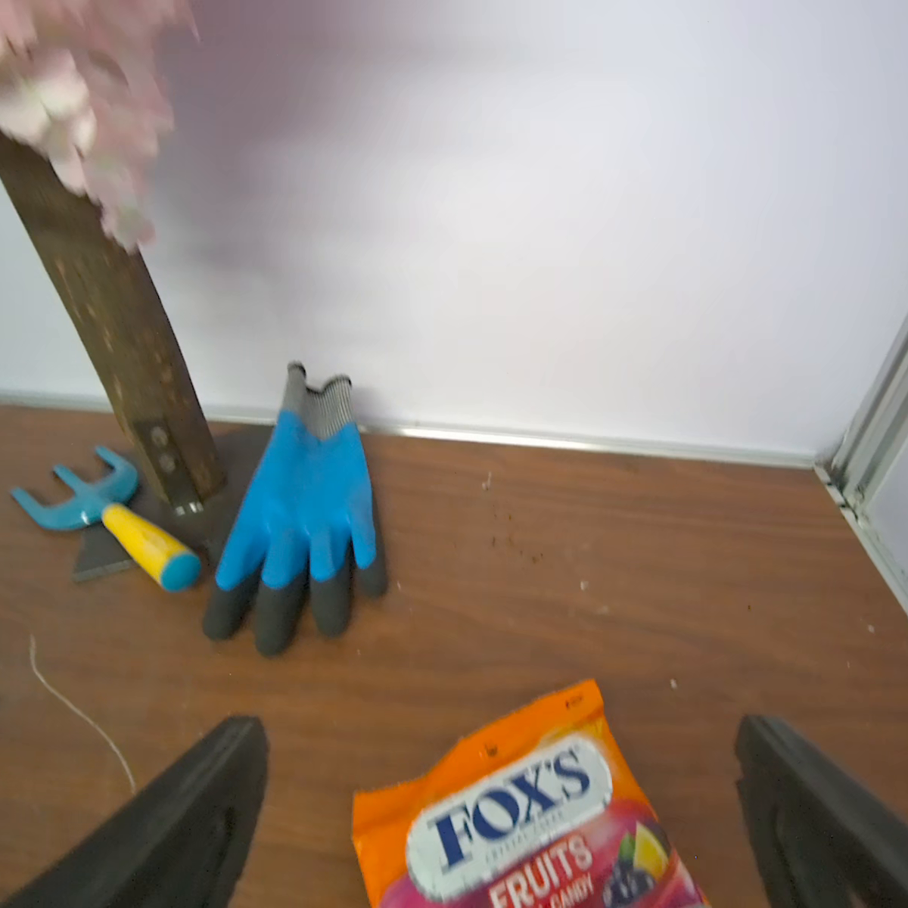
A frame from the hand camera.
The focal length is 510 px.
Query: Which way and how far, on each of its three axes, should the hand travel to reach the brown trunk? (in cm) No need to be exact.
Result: 24 to the left, 4 up, 26 forward
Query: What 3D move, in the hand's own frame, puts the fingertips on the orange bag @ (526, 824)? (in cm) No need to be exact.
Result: 2 to the right, 15 down, 7 forward
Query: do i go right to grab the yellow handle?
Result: No.
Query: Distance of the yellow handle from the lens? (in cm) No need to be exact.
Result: 35
